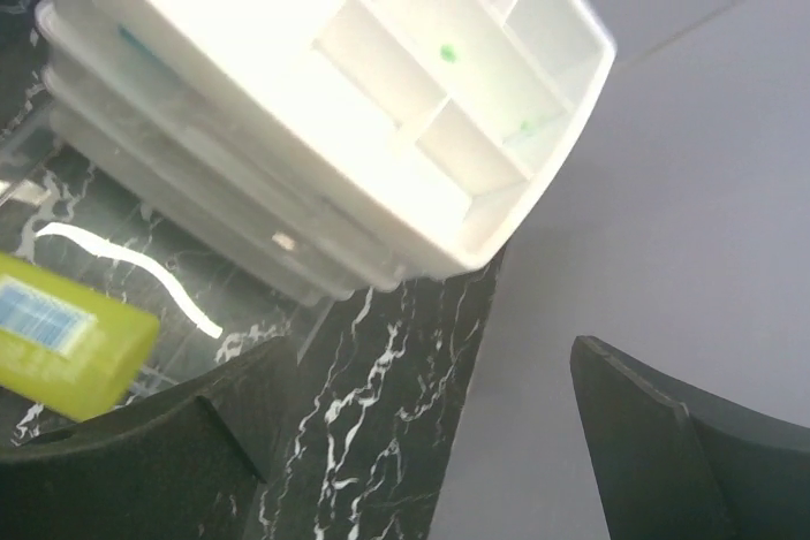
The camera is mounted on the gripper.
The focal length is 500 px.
Input: In this image, is the white organizer seen at (395, 108) less than 38 cm from the tips of the fingers? Reply YES or NO.
Output: YES
